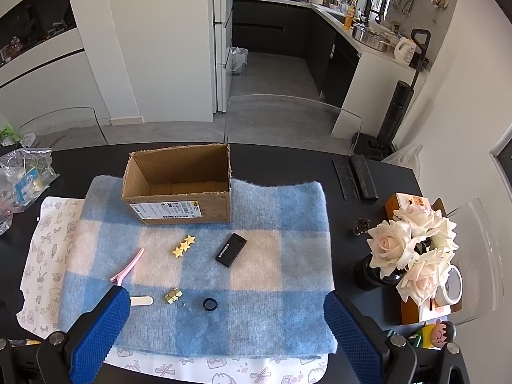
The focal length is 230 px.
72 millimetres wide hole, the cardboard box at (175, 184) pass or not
no
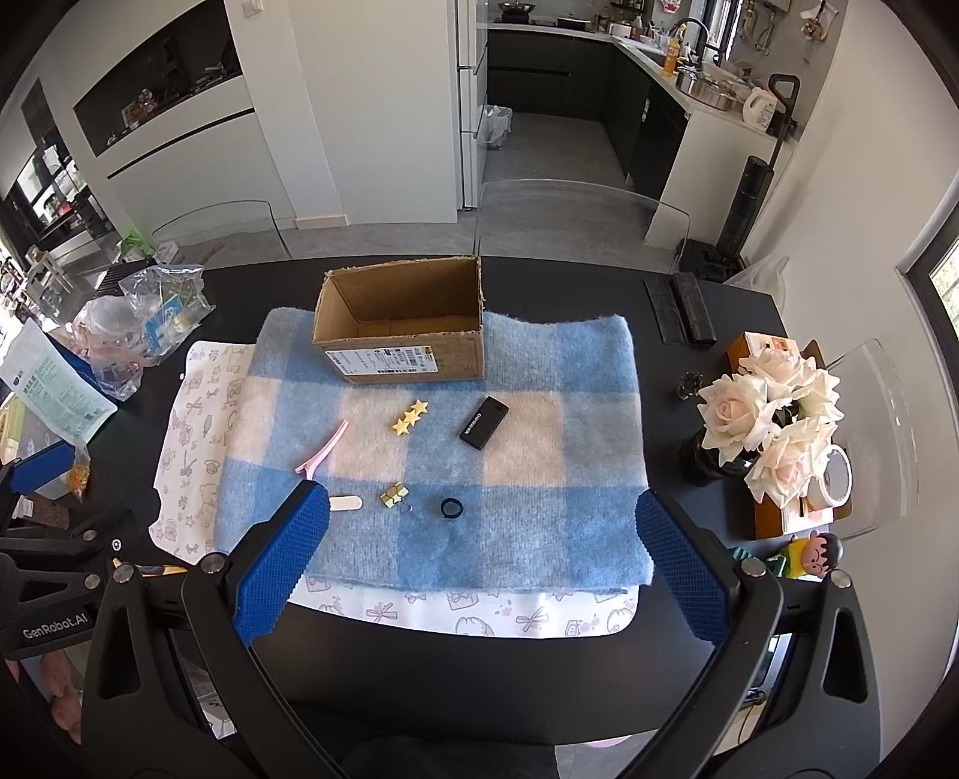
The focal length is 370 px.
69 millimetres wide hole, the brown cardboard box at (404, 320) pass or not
no
